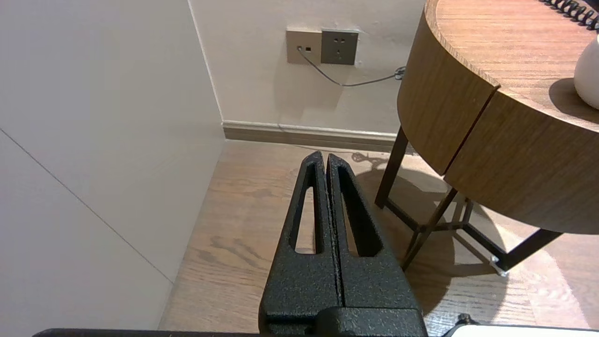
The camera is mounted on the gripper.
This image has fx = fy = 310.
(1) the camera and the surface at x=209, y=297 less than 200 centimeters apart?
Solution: Yes.
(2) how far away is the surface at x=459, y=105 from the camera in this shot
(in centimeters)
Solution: 34.7 centimeters.
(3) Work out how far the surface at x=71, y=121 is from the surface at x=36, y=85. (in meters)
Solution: 0.059 meters.
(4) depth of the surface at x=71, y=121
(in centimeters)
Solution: 36.9 centimeters.
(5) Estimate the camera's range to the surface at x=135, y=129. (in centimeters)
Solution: 50.9 centimeters.
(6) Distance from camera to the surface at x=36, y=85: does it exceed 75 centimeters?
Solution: No.
